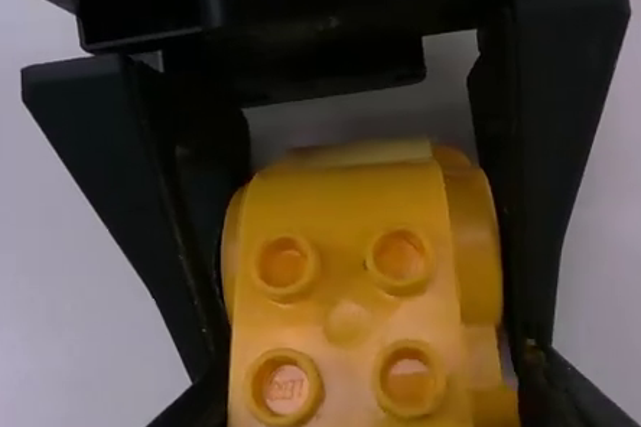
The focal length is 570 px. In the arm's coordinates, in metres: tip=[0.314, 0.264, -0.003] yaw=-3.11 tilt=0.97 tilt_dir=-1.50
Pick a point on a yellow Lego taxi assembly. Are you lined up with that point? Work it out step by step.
Yellow Lego taxi assembly: pixel (345, 361)
Where the gripper would land if it went straight down: (391, 374)
Error right in the image ≈ -0.005 m
Error up in the image ≈ -0.001 m
Image right, in the arm's axes = (cos(yaw), sin(yaw)) = (cos(-3.11), sin(-3.11)) = (-1.000, -0.032)
Image up, in the arm's axes = (-sin(yaw), cos(yaw)) = (0.032, -1.000)
Move = error right × image right + error up × image up = -0.005 × (-1.000, -0.032) + (-0.001) × (0.032, -1.000) = (0.005, 0.001) m
Target = tip + move = (0.314, 0.264) + (0.005, 0.001) = (0.319, 0.265) m
Length of the move = √(0.005² + 0.001²) = 0.005 m
Lined up (within 0.02 m)? 0.005 < 0.02, so yes
